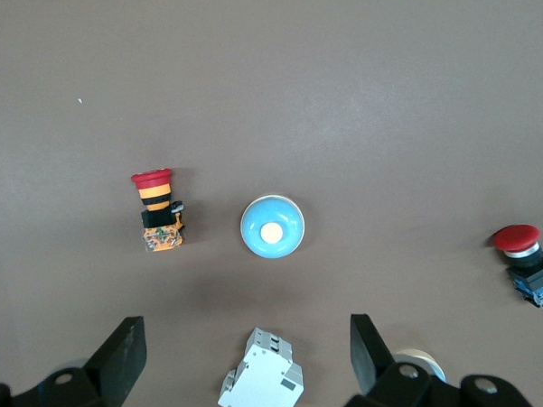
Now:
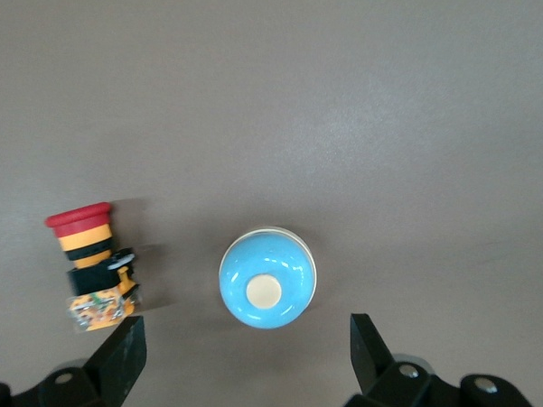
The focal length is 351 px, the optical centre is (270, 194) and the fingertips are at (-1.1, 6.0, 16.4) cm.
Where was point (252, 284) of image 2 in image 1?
[265, 228]
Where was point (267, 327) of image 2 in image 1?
[271, 257]
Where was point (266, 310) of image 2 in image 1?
[272, 245]
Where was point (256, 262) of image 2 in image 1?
[267, 214]
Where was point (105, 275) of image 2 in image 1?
[168, 216]
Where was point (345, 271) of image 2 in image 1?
[323, 228]
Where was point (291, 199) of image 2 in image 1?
[292, 177]
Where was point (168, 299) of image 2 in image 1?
[204, 237]
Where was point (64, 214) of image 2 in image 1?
[144, 174]
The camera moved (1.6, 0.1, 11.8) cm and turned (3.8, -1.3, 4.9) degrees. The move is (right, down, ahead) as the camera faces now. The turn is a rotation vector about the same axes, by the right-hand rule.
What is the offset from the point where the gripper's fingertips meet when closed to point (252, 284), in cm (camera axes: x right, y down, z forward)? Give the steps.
Match in image 1: (265, 228)
Lens distortion: small
Without the rotation = (265, 228) rotated by (-3.8, 1.3, -4.9) degrees = (277, 252)
Disparity in y = 252 − 284 = -32 px
Pixels from centre = 252 − 194 = 58 px
Depth = (focal length × move down − pixels from centre × move ahead) ÷ disparity = (351 × 0.1 − 58 × 11.8) ÷ (-32) = (35.1 − 684.4) ÷ (-32) = -649.3 ÷ (-32) = 20.3 cm
Right of the camera = (x − centre x) × depth ÷ focal length = (252 − 270) × 20.3 ÷ 351 = -1.0 cm
Down from the camera = (y − centre y) × depth ÷ focal length = (284 − 194) × 20.3 ÷ 351 = 5.2 cm
From the fingertips = (right, down, depth) − fingertips = (-1.0, 5.2, 20.3) − (-1.1, 6.0, 16.4) = (0.1, -0.8, 3.9) cm
Between the fingers? no
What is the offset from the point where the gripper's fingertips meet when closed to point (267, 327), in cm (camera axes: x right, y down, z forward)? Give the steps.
Match in image 1: (271, 257)
Lens distortion: small
Without the rotation = (271, 257) rotated by (-3.8, 1.3, -4.9) degrees = (285, 281)
Disparity in y = 281 − 327 = -46 px
Pixels from centre = 281 − 194 = 87 px
Depth = (focal length × move down − pixels from centre × move ahead) ÷ disparity = (351 × 0.1 − 87 × 11.8) ÷ (-46) = (35.1 − 1026.6) ÷ (-46) = -991.5 ÷ (-46) = 21.6 cm
Right of the camera = (x − centre x) × depth ÷ focal length = (267 − 270) × 21.6 ÷ 351 = -0.2 cm
Down from the camera = (y − centre y) × depth ÷ focal length = (327 − 194) × 21.6 ÷ 351 = 8.2 cm
From the fingertips = (right, down, depth) − fingertips = (-0.2, 8.2, 21.6) − (-1.1, 6.0, 16.4) = (0.9, 2.2, 5.2) cm
Between the fingers? no
